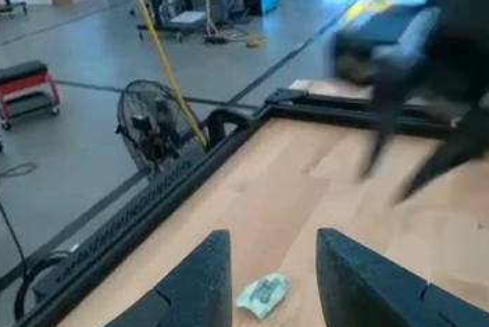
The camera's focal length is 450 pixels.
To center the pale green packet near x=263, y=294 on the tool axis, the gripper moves 2 centimeters to the right and 21 centimeters down.
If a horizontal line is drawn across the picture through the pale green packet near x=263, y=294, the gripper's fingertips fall above it.
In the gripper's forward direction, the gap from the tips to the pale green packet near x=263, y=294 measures 26 centimeters.
